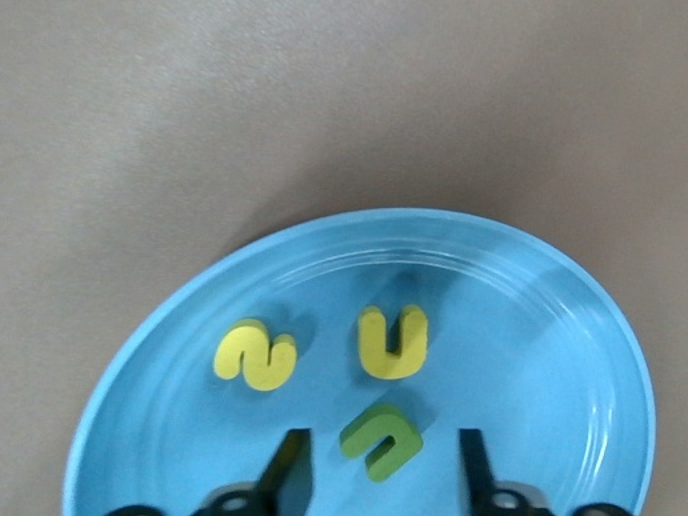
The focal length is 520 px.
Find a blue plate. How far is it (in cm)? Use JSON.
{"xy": [538, 364], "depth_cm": 19.3}
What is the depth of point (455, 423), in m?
0.193
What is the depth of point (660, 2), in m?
0.181
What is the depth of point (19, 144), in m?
0.146
